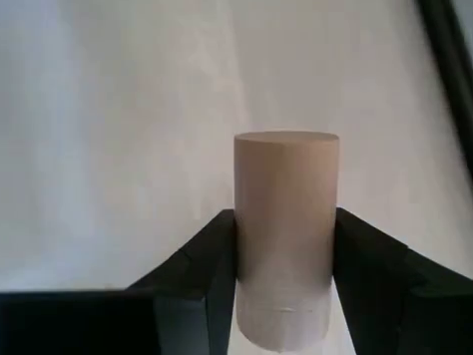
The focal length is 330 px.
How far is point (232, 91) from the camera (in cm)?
24.9
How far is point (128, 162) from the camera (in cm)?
22.8
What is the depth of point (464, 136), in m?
0.254
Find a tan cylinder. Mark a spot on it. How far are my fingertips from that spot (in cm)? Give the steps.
Where the fingertips would meet: at (277, 230), depth ≈ 10.9 cm
Tan cylinder: at (284, 160), depth ≈ 8.5 cm
Forward = object depth − fingertip depth = 8.5 − 10.9 = -2.4 cm
Right of the fingertips ≈ 0.0 cm
Down from the fingertips ≈ -2.2 cm
Distance = √(forward² + right² + down²) = √((-2.4)² + 0.0² + (-2.2)²) = 3.3 cm
